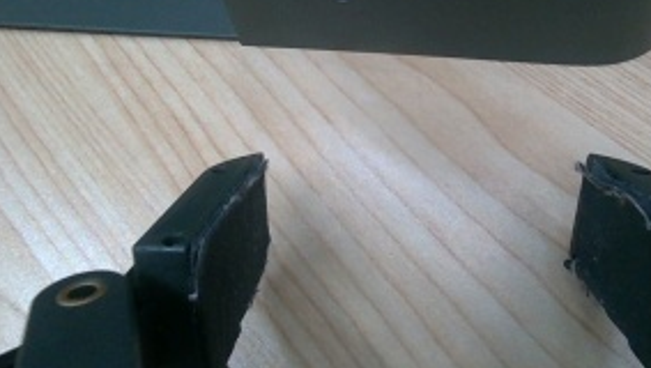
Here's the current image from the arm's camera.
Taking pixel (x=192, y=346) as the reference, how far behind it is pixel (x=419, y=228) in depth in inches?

1.8 inches.

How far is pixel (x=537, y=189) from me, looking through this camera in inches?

4.3 inches.

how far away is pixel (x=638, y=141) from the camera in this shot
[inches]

4.4 inches.

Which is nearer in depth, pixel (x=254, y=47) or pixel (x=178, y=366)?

Pixel (x=178, y=366).

